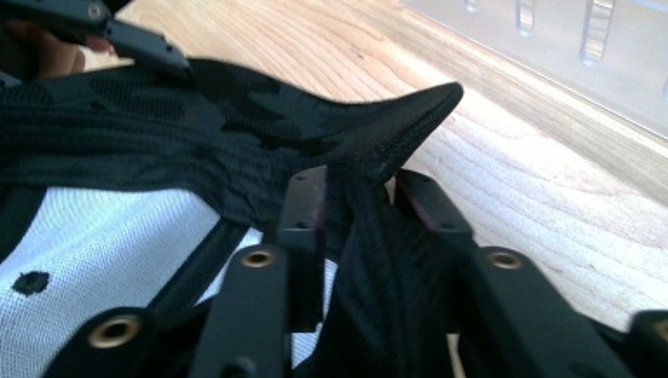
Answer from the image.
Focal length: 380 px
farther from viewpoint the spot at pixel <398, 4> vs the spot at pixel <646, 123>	The spot at pixel <398, 4>.
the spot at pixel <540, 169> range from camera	20.0 centimeters.
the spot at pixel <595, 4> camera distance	16.5 centimeters.
